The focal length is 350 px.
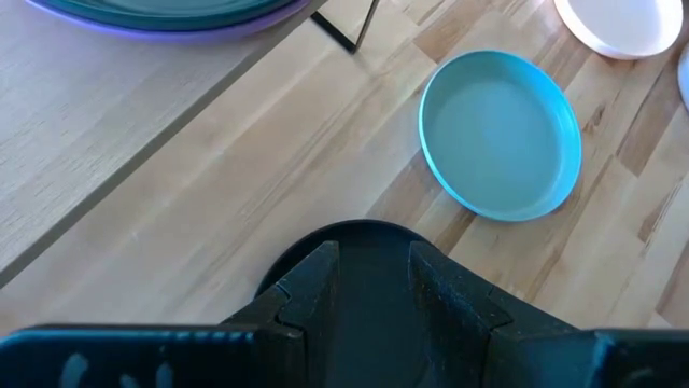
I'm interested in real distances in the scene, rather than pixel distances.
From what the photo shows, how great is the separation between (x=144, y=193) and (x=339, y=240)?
171mm

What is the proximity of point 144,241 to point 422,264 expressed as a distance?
0.894 ft

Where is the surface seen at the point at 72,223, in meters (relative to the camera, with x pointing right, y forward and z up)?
(-0.124, 0.156, -0.012)

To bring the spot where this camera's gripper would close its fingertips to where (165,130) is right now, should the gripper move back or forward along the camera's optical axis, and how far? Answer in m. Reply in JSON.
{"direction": "forward", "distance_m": 0.058}

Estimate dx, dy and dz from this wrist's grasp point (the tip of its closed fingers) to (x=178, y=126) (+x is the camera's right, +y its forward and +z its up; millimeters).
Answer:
(-94, 63, 54)

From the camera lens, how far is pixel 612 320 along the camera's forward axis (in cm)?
36.4

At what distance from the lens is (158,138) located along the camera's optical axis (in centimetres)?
16.7

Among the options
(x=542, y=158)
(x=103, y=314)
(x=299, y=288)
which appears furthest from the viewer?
(x=542, y=158)

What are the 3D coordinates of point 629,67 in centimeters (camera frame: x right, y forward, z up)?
(36.1, 44.1, 16.6)

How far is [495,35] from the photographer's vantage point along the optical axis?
40.6cm

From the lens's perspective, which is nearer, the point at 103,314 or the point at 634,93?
the point at 103,314

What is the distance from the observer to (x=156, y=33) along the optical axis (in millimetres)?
144

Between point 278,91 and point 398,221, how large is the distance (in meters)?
0.17

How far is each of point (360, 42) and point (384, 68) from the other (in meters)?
0.04

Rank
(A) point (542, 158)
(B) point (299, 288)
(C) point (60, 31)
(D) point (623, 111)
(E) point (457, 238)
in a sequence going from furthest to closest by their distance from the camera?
(D) point (623, 111) > (A) point (542, 158) > (E) point (457, 238) > (C) point (60, 31) > (B) point (299, 288)

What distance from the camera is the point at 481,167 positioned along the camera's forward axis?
365 mm

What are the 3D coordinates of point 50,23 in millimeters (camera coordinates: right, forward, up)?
(-141, 165, 83)

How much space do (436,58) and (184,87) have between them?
0.963 feet

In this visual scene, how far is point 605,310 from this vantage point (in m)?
0.36

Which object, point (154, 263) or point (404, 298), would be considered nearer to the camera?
point (154, 263)

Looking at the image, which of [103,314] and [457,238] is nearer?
[103,314]

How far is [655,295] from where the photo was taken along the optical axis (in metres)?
0.38

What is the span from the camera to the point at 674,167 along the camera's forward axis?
423mm

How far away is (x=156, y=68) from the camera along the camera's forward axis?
17.0 centimetres

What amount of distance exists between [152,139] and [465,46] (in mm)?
353

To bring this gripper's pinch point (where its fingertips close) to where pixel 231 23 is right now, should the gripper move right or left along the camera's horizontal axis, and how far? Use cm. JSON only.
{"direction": "left", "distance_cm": 6.0}

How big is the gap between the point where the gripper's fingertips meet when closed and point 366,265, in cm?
21.4
